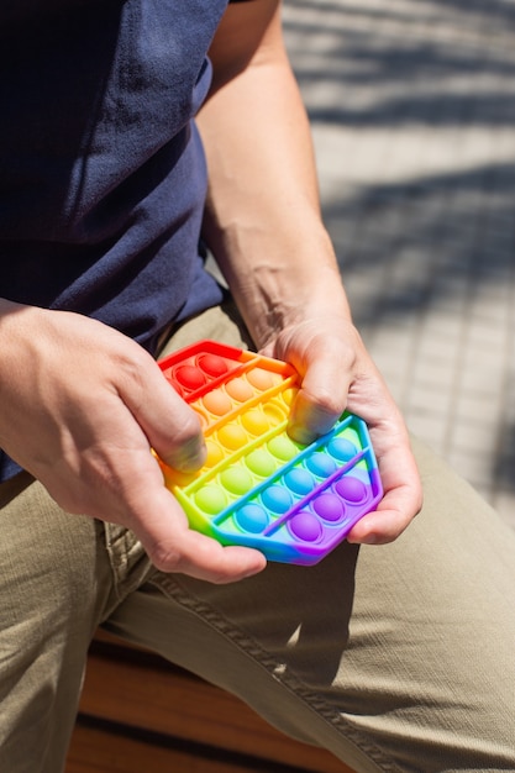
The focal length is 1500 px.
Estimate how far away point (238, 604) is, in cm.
75.3
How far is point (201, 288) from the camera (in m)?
0.847
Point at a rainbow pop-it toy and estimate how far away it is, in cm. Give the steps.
Position in the image: (266, 459)
Edges: (179, 351), (337, 543)
Size in pixels = √((337 - 179)² + (543 - 351)²) = 249 px
Physical size ≈ 11.8 cm
Depth = focal length × physical size / size in pixels = 1500 × 11.8 / 249 = 71.1 cm
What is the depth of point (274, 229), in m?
0.839
